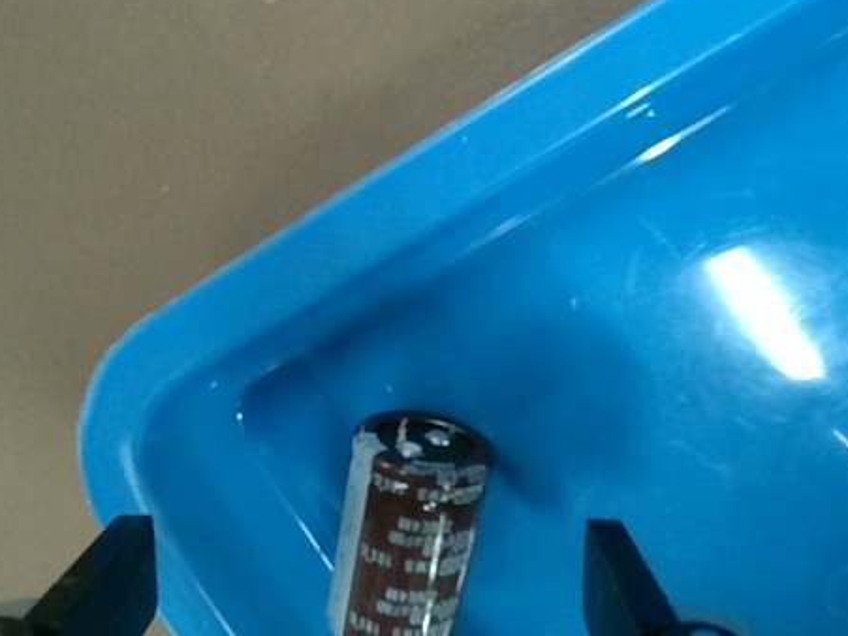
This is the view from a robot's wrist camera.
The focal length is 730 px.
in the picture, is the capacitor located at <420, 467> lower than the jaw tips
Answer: No
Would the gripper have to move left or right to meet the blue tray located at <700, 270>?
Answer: Right
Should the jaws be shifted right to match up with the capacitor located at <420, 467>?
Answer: Yes
